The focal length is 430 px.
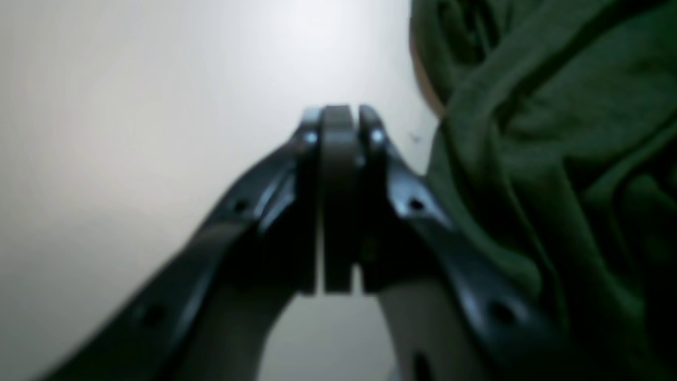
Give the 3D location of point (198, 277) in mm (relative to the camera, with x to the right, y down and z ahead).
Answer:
(-22, 13, 67)

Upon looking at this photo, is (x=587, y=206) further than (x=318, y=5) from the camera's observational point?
No

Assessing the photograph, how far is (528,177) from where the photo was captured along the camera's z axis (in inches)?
7.17

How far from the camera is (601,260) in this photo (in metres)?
0.17

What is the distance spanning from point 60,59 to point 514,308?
0.799ft

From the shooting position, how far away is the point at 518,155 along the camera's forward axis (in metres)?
0.19

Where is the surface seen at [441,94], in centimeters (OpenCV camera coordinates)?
(5.4, -5.1, 22.5)

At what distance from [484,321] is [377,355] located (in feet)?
0.38

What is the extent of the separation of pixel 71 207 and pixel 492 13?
0.780ft

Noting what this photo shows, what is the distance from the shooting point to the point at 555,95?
0.21 m

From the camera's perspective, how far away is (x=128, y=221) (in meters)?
0.18

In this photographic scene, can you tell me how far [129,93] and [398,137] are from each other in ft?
0.44

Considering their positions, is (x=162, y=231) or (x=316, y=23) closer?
(x=162, y=231)

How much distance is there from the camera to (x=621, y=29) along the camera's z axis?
0.773ft

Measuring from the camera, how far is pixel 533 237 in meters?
0.17

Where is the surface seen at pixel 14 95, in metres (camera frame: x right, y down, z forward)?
(-0.156, -0.046, 0.206)

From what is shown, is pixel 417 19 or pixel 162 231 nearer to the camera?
pixel 162 231

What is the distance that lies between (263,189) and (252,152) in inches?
4.65

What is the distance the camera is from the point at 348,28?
24.6 cm

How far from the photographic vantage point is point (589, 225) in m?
0.18
